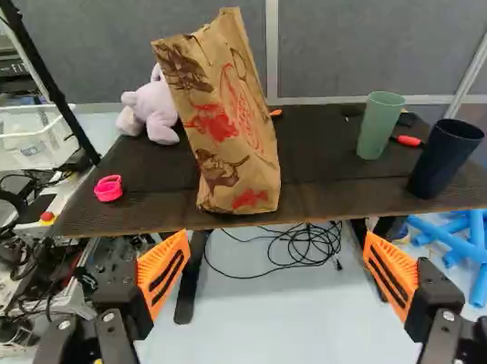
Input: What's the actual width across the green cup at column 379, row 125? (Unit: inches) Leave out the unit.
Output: 3.1
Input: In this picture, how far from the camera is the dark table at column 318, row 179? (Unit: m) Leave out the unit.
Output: 0.570
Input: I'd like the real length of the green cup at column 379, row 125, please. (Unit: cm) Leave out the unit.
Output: 18.4
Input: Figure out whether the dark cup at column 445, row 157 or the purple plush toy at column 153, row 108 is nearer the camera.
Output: dark cup
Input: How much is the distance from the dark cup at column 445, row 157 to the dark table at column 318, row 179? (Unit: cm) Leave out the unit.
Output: 27.4
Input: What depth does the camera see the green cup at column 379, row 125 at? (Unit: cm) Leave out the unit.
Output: 55.6
